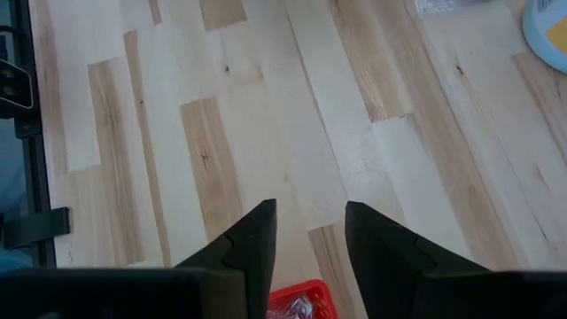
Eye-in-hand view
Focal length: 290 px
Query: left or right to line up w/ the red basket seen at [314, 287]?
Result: Should be right.
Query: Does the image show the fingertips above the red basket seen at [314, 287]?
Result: Yes.
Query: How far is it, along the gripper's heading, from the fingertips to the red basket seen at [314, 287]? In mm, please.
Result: 65 millimetres along the approach axis.
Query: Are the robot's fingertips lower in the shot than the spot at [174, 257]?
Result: No.
